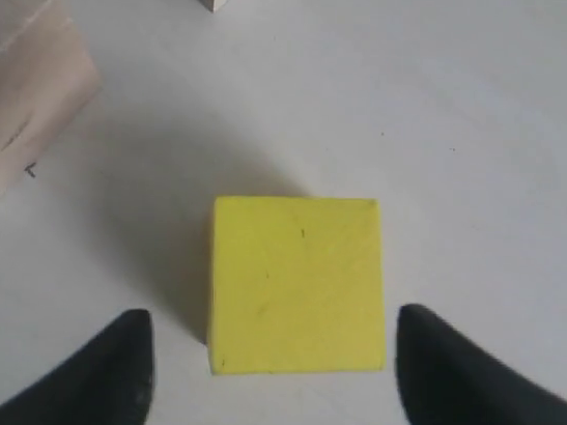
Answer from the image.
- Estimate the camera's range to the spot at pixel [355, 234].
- Depth: 18.1 cm.
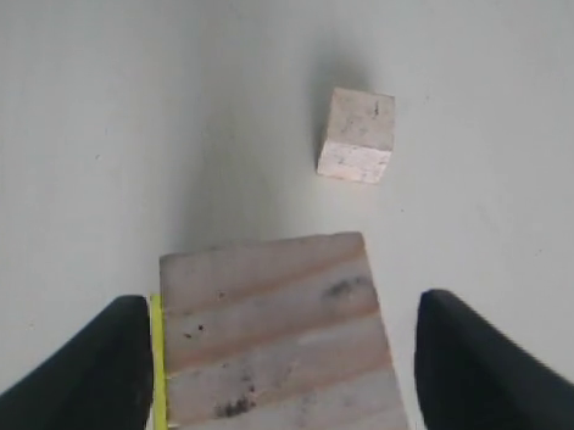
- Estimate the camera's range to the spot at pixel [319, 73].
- Depth: 41.4 cm.
